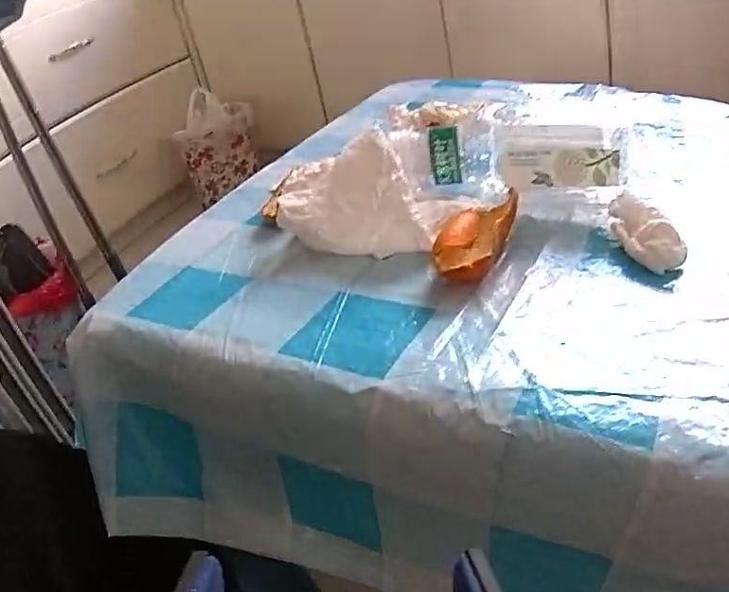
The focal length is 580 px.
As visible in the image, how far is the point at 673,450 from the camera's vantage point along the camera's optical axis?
182mm

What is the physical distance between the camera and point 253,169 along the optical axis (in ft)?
4.94

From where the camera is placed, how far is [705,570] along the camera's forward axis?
0.581 feet

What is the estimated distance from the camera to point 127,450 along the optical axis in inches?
12.12

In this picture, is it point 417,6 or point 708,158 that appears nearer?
point 708,158

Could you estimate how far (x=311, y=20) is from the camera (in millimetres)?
1366

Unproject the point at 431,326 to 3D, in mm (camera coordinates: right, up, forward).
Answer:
(30, -13, 264)

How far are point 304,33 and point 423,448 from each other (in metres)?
1.40

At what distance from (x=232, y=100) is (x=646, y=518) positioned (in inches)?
64.61

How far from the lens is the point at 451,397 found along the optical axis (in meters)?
0.22

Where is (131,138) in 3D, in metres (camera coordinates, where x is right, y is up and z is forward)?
(-0.594, 0.435, 1.408)

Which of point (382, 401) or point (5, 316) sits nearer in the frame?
point (382, 401)

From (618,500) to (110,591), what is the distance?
28.6cm

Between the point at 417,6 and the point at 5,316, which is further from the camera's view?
the point at 417,6

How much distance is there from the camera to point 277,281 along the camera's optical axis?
0.32 m

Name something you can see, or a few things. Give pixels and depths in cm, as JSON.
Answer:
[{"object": "crumpled tissue", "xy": [647, 231], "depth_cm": 28.8}, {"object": "green-labelled wrapper", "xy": [443, 155], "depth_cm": 36.1}, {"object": "orange peel", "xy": [476, 236], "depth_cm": 29.4}, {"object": "small box", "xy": [561, 160], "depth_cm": 33.8}, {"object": "blue-checked table", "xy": [623, 378], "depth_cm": 21.7}, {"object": "white plastic bag", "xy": [358, 203], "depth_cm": 32.6}]

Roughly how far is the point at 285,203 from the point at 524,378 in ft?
0.59

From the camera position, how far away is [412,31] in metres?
1.28
